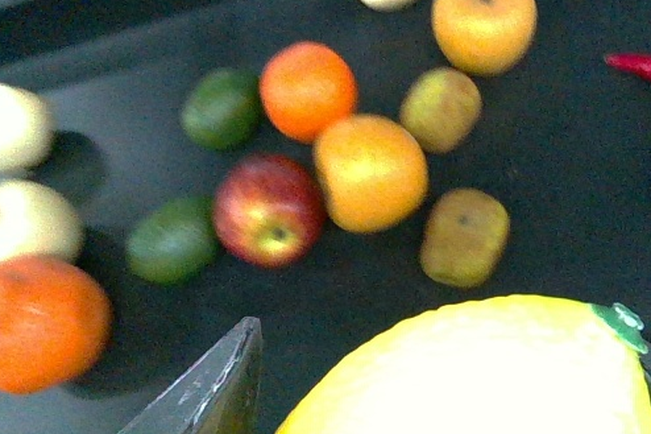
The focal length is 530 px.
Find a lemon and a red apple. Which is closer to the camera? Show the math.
Lemon: pixel (498, 412), depth ~ 6.8 cm
Red apple: pixel (269, 214), depth ~ 36.1 cm
Depths: 6.8 < 36.1
Answer: lemon
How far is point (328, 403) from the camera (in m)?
0.08
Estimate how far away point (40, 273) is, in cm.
35.5
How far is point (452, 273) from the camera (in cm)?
36.8
